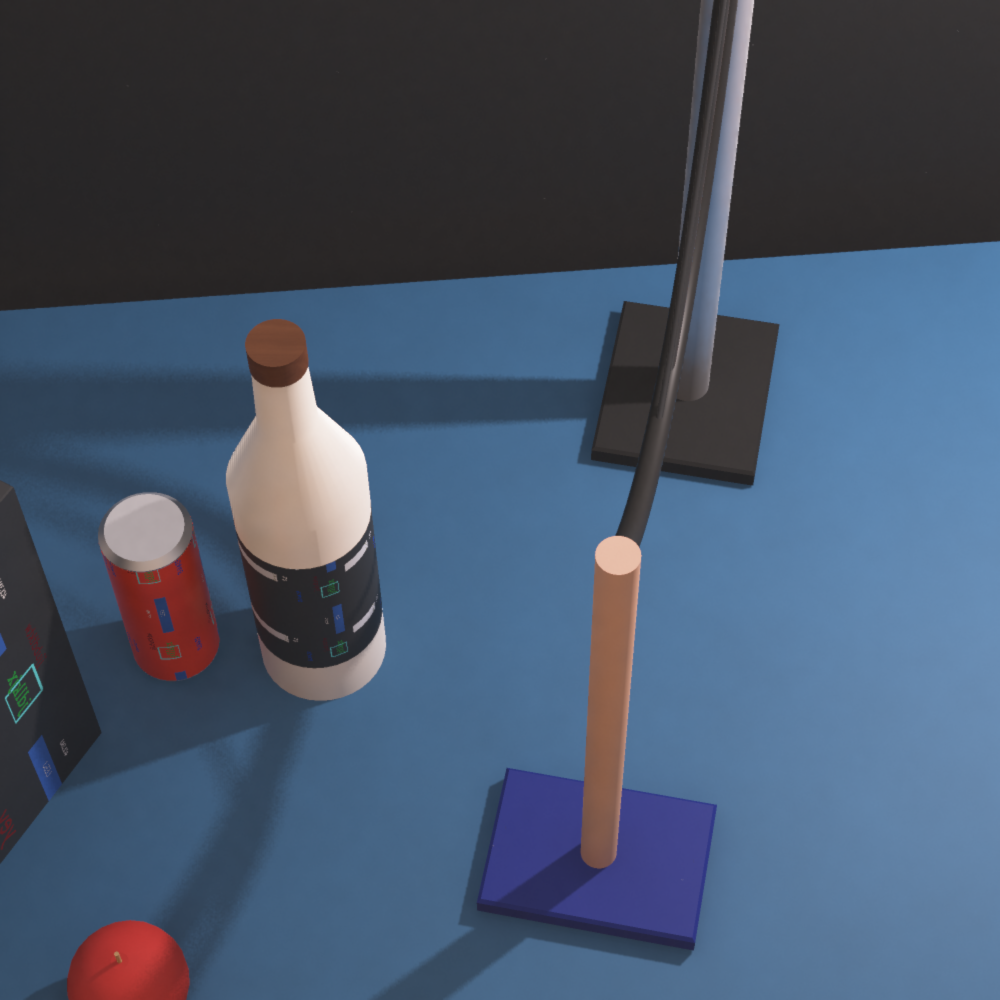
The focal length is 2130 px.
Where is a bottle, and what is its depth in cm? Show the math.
Position in the image: (305, 528)
Endpoints: (234, 523), (369, 495)
Apparent span = √((369 - 234)² + (523 - 495)²) = 138 px
Physical span ≈ 7.4 cm
Depth = focal length · physical span / apparent span = 2130 · 7.4 / 138 = 114.2 cm
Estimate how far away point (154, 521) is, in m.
1.20
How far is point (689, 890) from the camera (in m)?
1.20
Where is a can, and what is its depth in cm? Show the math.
Position in the image: (160, 585)
Endpoints: (116, 599), (204, 573)
Apparent span = √((204 - 116)² + (599 - 573)²) = 92 px
Physical span ≈ 5.2 cm
Depth = focal length · physical span / apparent span = 2130 · 5.2 / 92 = 120.4 cm
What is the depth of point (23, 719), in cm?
117.3
